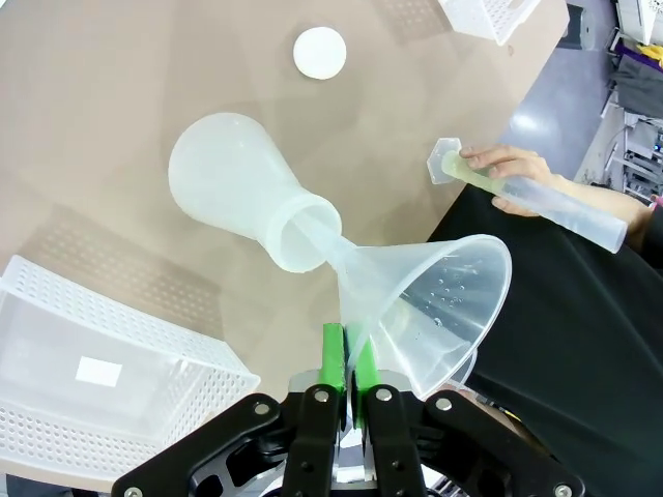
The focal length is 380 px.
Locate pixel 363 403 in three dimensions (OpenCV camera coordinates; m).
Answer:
(0.009, 0.045, 0.107)

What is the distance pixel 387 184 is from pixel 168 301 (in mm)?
299

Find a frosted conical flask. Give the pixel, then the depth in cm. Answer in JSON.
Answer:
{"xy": [233, 181], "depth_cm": 24.9}

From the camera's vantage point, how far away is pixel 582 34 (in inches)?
58.48

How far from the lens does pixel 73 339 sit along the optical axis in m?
0.31

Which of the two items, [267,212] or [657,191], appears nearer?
[267,212]

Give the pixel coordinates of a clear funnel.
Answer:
(435, 300)

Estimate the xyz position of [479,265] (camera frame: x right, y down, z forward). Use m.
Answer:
(0.063, 0.005, 0.156)

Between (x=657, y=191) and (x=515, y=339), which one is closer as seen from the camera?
(x=515, y=339)

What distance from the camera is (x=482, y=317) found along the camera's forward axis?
6.64 inches

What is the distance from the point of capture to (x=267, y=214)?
21.3cm

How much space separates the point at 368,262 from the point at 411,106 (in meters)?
0.35

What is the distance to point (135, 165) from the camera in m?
0.29

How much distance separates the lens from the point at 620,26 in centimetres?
246.0

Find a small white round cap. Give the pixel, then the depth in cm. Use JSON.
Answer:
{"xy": [319, 53], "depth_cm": 33.3}

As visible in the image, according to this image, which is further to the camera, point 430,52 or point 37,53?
point 430,52

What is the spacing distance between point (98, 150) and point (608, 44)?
428.7 centimetres

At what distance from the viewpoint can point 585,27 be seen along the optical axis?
1.49 metres

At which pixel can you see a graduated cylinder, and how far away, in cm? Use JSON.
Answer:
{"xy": [539, 191], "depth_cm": 37.3}

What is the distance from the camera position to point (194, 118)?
30.4 cm

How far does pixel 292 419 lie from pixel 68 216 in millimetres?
291
